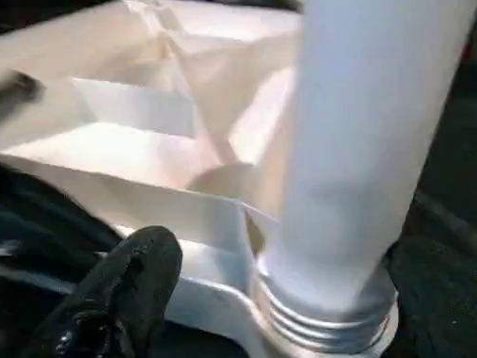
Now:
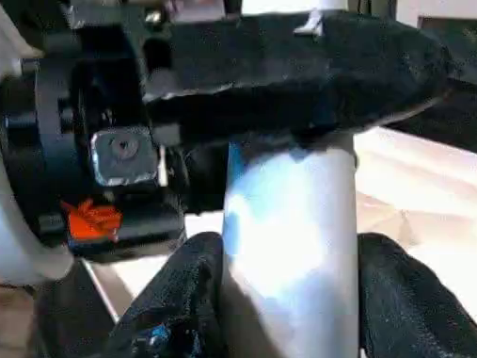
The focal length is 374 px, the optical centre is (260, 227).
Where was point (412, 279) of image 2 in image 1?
on the gripper
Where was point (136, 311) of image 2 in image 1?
on the gripper
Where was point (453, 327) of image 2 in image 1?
on the gripper
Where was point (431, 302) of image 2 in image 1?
on the gripper
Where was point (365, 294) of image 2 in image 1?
on the gripper
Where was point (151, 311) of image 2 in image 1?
on the gripper
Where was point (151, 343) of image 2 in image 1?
on the gripper
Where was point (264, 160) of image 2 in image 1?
out of view
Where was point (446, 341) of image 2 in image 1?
on the gripper
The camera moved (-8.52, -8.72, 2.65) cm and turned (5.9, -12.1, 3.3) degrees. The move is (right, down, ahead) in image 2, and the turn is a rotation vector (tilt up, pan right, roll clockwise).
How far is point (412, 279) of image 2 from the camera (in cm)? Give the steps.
Same point in image 1: it moves with the camera, so can't triangulate
Depth by eye ≈ 8.3 cm
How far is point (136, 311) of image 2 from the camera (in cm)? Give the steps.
Same point in image 1: it moves with the camera, so can't triangulate
Depth by eye ≈ 7.6 cm
